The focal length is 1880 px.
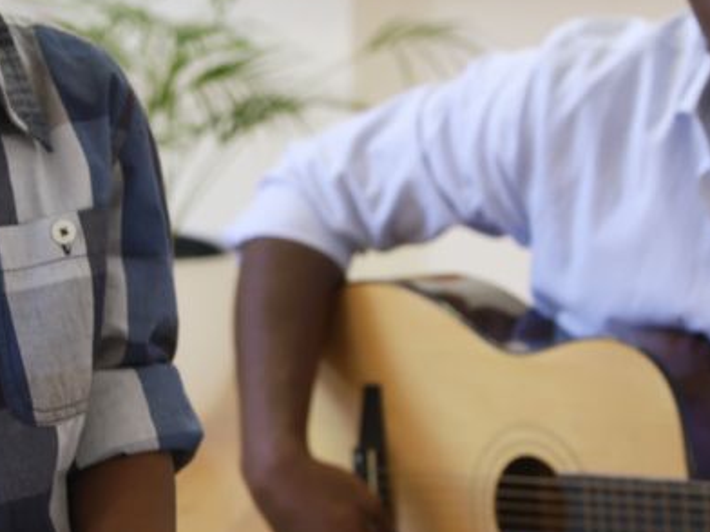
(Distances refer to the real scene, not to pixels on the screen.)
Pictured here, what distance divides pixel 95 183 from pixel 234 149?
2822 millimetres

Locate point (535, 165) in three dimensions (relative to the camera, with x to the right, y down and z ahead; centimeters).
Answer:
(16, -9, 172)

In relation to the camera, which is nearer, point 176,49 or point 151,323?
point 151,323

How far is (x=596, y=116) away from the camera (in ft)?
5.55

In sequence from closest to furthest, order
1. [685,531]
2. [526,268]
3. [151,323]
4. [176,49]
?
[151,323] → [685,531] → [176,49] → [526,268]

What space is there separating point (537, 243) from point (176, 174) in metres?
2.10

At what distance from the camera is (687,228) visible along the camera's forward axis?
5.34 feet

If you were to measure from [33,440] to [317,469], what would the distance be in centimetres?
69

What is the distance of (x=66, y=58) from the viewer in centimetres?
120

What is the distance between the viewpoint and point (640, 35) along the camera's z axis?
1726 millimetres

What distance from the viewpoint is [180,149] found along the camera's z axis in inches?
137

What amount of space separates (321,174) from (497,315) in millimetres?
225

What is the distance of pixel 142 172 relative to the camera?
1.21 m

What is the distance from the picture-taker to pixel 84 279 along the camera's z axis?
113 cm

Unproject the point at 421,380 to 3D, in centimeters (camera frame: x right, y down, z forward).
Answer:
(6, 11, 181)

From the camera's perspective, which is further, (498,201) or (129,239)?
(498,201)

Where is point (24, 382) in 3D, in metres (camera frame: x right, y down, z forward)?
(-0.20, 0.07, 1.11)

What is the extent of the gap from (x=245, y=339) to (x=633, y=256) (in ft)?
1.31

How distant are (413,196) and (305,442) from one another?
0.85 feet

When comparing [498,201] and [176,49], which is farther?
[176,49]

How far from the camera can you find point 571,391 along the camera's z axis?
66.6 inches

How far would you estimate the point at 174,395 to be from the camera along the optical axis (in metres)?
1.19

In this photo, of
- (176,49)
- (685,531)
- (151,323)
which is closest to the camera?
(151,323)
